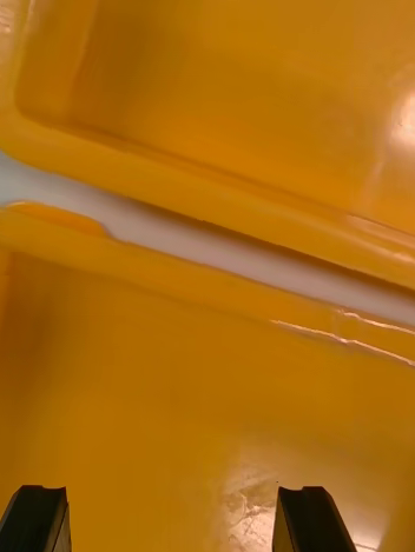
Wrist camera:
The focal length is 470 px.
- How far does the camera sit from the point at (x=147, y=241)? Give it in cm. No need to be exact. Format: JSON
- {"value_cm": 24}
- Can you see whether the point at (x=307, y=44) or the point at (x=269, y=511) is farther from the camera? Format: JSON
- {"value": "point at (x=269, y=511)"}
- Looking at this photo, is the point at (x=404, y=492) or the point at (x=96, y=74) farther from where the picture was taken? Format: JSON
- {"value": "point at (x=404, y=492)"}
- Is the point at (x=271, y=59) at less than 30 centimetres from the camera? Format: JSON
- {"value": true}
